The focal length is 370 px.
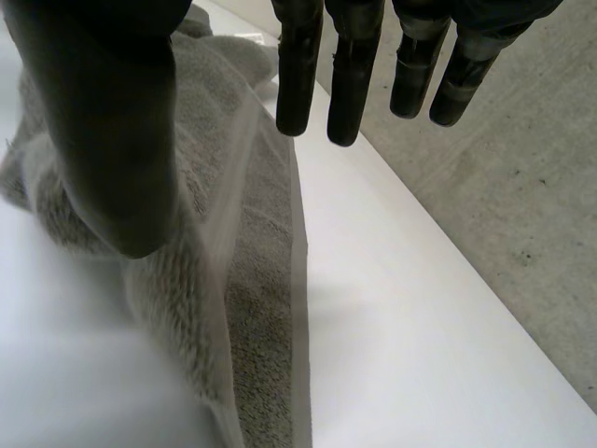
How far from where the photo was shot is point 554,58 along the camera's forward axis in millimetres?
561

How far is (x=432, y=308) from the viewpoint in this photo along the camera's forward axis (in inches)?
17.29

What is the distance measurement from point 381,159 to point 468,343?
1.339ft

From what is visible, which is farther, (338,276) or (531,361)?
(531,361)

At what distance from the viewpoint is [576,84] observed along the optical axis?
0.541 meters

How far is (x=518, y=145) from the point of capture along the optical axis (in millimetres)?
590

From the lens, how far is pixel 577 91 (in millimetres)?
539

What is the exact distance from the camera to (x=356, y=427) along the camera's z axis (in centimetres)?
26.6

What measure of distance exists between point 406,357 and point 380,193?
30.2 cm

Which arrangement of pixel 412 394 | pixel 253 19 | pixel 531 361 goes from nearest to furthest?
pixel 412 394
pixel 531 361
pixel 253 19

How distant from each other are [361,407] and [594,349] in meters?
0.441

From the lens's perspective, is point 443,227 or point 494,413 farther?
point 443,227

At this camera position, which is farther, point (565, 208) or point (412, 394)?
point (565, 208)

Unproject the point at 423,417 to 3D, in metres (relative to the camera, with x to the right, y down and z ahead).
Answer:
(0.109, 0.167, 0.310)

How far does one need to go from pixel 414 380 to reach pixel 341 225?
0.184 metres

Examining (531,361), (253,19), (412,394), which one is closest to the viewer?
(412,394)

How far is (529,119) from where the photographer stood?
0.580 meters

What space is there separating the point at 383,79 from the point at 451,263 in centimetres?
41.3

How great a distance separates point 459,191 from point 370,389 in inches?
18.16

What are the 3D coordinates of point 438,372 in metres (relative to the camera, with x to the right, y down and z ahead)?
(0.142, 0.151, 0.362)

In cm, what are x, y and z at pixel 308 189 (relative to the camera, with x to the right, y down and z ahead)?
(1.6, -3.8, 44.8)

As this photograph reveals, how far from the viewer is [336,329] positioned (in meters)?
0.320

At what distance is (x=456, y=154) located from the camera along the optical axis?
657 millimetres
